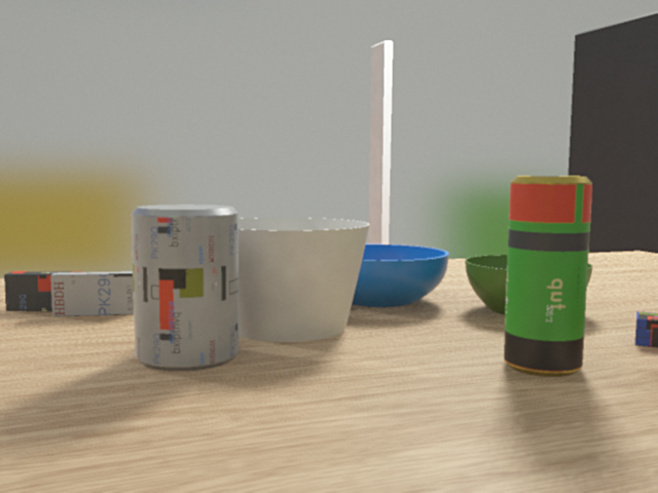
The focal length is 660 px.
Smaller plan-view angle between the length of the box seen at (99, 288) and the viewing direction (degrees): 80
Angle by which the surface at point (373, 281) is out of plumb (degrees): 21
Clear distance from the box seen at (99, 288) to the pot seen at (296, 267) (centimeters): 9.2
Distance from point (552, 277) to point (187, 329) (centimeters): 24.3
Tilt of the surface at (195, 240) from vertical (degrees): 0
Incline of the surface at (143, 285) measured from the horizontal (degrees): 90
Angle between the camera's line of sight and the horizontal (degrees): 6
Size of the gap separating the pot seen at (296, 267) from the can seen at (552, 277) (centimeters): 12.2
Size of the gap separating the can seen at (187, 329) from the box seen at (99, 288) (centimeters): 12.7
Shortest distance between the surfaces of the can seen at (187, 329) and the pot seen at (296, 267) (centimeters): 1.1
